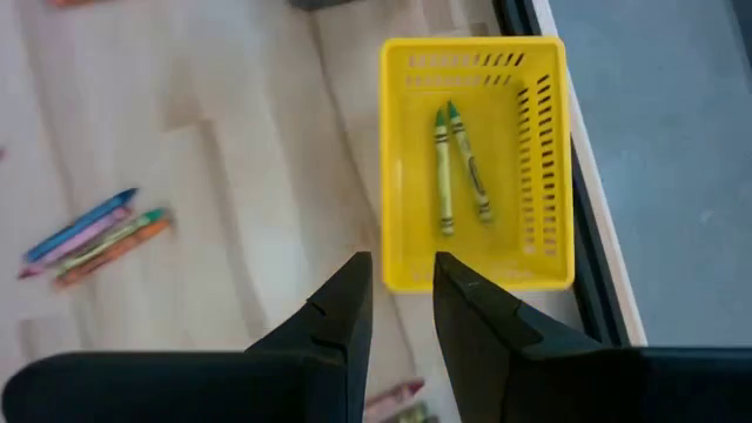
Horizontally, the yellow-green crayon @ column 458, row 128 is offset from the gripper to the right.
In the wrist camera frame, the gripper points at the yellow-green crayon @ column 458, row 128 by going up.
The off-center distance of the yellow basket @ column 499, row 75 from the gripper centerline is 7.3 cm right.
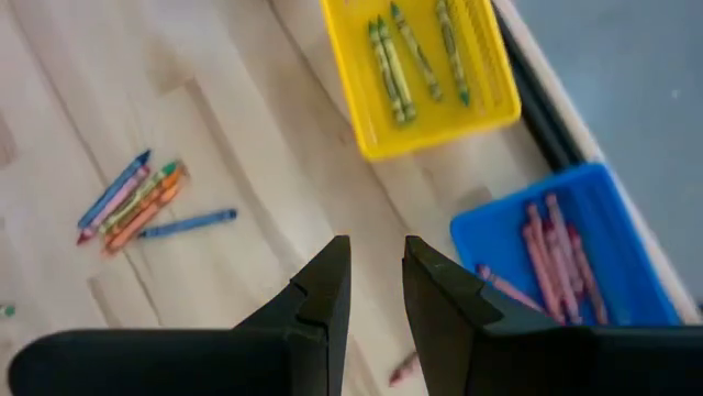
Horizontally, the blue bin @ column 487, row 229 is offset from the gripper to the right.
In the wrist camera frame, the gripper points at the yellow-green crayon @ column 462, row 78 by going up.
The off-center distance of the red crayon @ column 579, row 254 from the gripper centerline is 17.1 cm right.
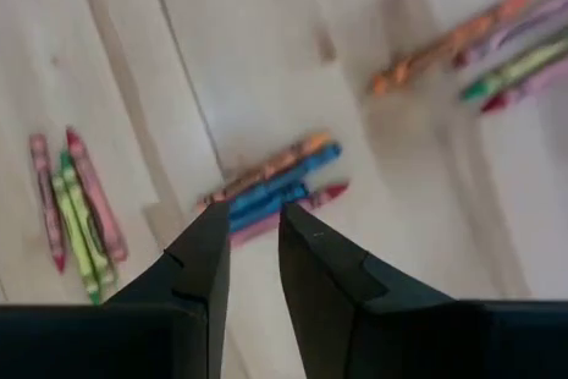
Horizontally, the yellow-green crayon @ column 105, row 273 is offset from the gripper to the left.
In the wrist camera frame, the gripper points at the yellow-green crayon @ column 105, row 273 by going down.
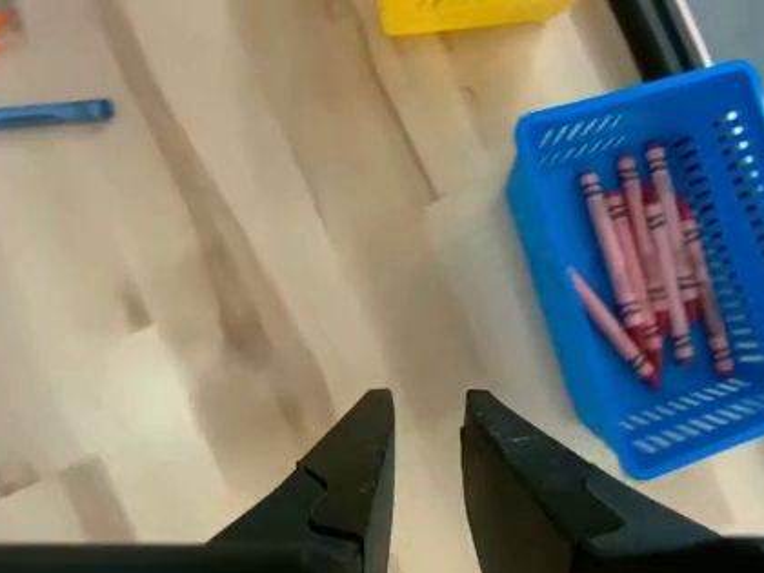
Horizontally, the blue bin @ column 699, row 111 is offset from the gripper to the right.
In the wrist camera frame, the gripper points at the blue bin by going up.
